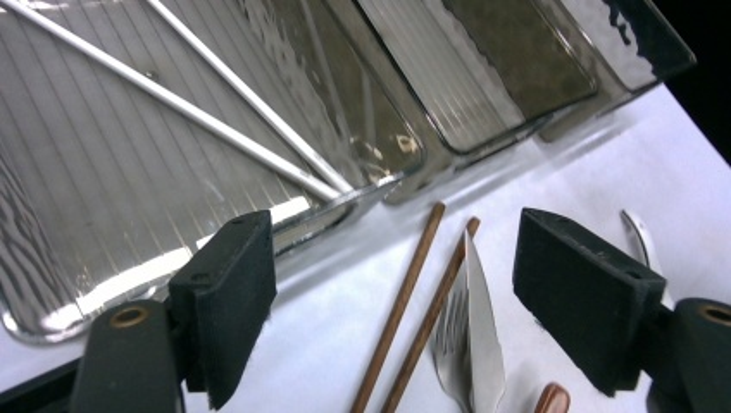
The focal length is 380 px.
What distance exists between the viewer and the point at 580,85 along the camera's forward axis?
0.922ft

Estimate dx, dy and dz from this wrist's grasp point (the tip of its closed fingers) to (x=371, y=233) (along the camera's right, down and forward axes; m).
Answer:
(-0.006, 0.009, 0.121)

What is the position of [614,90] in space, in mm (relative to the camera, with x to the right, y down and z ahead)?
(182, -85, 270)

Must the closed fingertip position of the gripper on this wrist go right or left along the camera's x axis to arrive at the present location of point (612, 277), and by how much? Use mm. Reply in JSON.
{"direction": "right", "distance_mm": 36}

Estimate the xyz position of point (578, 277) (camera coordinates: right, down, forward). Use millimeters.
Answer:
(44, 15, 77)

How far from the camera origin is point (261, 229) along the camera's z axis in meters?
0.087

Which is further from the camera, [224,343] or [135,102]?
[135,102]

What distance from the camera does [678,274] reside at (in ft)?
1.114

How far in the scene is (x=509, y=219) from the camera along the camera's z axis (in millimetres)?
284

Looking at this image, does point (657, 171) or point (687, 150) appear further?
point (687, 150)

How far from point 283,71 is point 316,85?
1.41 inches

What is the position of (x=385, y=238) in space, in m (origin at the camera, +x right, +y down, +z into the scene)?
(0.013, 0.020, 0.237)

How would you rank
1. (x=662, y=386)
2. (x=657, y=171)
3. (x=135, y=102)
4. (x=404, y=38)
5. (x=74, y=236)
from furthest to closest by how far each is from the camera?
(x=657, y=171) > (x=404, y=38) > (x=135, y=102) > (x=74, y=236) > (x=662, y=386)

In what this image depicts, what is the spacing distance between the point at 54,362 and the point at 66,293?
0.092 feet

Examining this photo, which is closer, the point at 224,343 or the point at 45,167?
the point at 224,343

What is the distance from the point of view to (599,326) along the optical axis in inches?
2.85

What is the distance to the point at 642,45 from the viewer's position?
1.193ft

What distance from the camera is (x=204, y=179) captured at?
20.5 cm

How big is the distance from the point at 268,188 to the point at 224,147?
34 millimetres

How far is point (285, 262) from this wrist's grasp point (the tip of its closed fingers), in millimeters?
111

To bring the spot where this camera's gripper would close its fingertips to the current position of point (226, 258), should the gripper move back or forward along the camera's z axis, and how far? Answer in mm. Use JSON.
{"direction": "back", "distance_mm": 40}

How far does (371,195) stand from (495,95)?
223 mm

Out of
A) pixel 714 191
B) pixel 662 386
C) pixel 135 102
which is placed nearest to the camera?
pixel 662 386

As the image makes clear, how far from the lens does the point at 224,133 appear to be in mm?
217

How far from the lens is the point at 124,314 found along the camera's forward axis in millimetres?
64

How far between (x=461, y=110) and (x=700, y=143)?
1.181 ft

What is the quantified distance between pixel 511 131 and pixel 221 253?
0.175 metres
